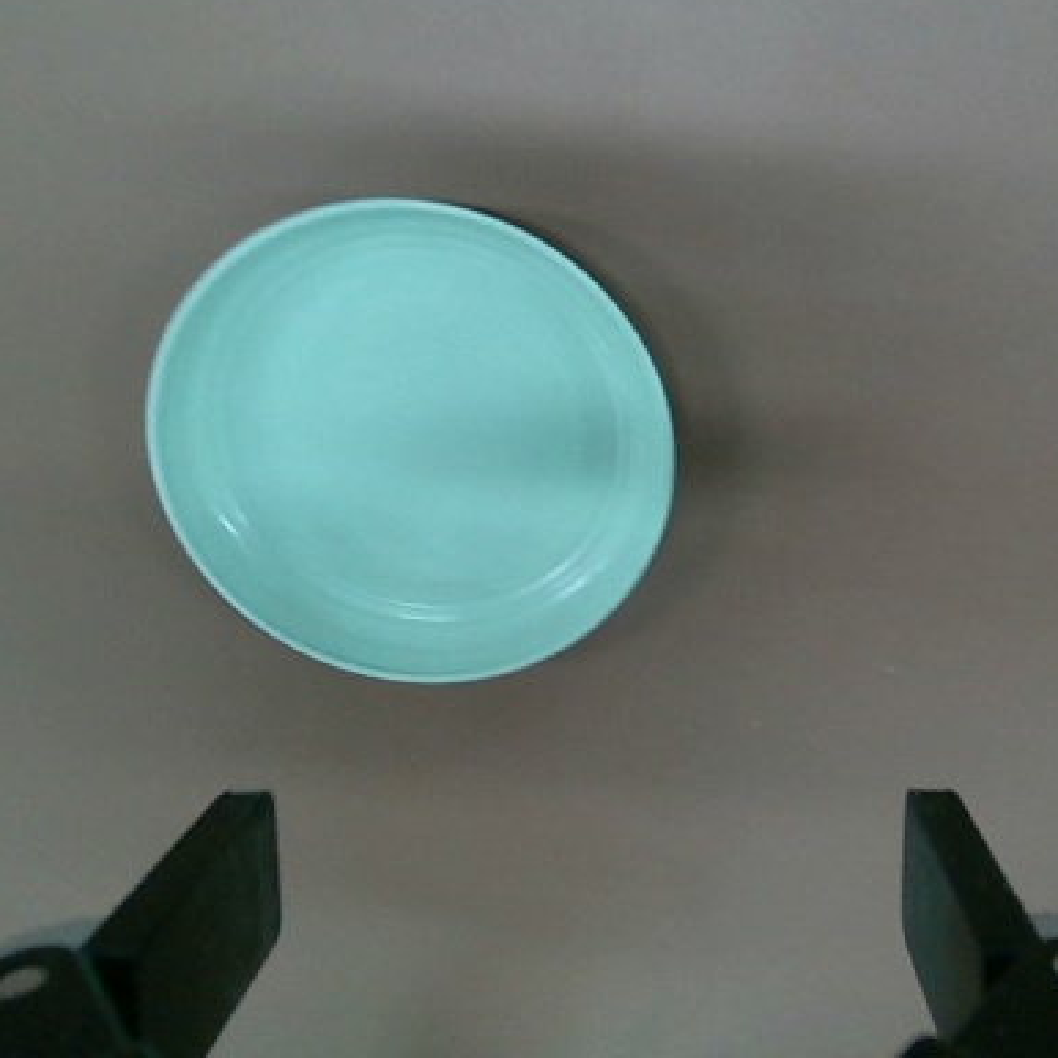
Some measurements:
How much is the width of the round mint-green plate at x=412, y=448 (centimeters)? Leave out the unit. 19.6
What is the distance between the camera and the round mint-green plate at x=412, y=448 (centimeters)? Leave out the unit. 42.1
